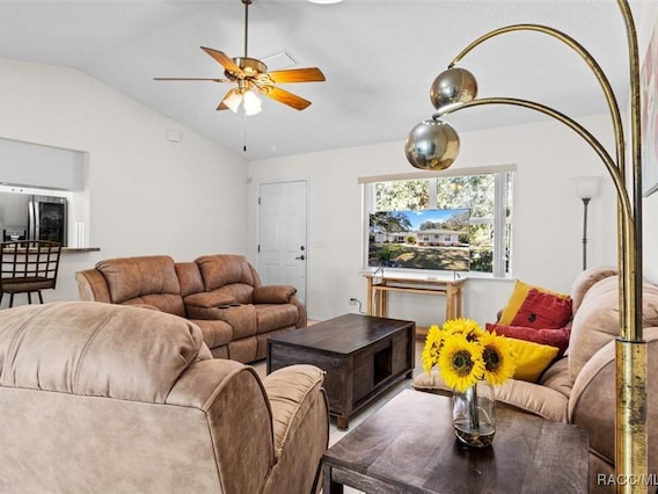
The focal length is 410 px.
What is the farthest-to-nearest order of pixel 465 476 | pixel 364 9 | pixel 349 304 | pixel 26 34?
pixel 349 304
pixel 26 34
pixel 364 9
pixel 465 476

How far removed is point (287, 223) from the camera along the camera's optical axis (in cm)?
614

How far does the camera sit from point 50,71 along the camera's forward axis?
422cm

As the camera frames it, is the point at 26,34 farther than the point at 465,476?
Yes

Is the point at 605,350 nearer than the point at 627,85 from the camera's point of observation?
Yes

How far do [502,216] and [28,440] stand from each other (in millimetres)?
4600

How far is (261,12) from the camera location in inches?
124

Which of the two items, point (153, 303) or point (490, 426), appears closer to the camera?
point (490, 426)

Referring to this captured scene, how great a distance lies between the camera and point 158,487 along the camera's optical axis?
87 centimetres

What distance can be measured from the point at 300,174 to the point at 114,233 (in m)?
2.62

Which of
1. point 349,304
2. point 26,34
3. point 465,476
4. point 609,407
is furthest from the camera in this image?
point 349,304

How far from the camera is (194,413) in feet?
2.63

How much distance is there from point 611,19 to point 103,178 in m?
4.97

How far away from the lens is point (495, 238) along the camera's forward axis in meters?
4.67

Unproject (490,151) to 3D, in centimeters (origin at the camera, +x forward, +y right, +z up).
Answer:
(460, 178, 106)

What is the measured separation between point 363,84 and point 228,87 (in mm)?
1490

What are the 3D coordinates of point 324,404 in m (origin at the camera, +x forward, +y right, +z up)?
(1.53, -0.02, -0.58)

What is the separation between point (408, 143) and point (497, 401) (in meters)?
1.11

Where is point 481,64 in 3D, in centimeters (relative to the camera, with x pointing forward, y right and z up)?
(336, 123, 147)

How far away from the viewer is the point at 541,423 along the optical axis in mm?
1317

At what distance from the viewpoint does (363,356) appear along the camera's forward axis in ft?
8.82

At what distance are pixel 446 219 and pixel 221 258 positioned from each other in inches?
104

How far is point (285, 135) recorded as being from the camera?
540cm
